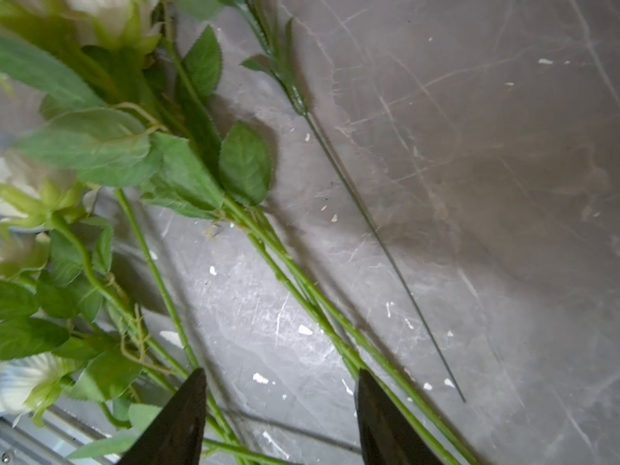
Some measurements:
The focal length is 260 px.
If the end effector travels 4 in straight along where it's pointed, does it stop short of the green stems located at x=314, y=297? Nope.
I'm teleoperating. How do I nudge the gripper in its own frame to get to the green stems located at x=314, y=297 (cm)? Right 2.5 cm, down 2.5 cm and forward 7.6 cm.
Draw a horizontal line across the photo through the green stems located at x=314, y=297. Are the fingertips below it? Yep.
